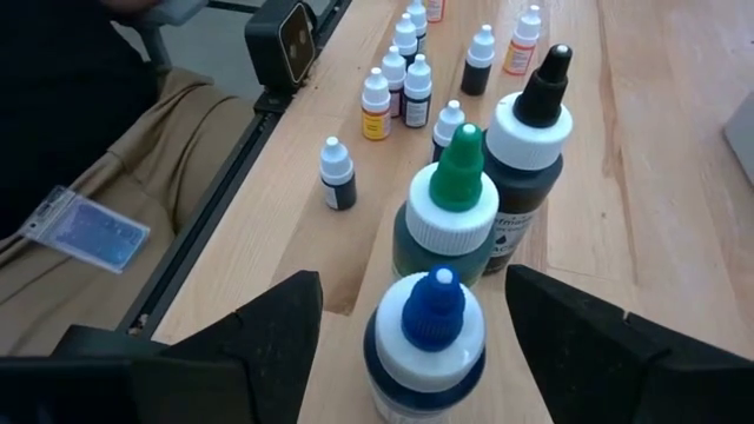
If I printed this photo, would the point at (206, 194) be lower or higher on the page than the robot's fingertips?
Higher.
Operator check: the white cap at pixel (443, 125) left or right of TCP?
Right.
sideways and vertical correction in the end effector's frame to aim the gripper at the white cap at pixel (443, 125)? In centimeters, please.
2.5 cm right / 2.7 cm up.
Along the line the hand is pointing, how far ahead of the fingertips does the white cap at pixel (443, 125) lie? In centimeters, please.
12.3 cm.
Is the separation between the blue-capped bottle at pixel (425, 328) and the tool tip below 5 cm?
Yes.
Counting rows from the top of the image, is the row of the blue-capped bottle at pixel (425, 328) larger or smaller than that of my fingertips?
Larger.
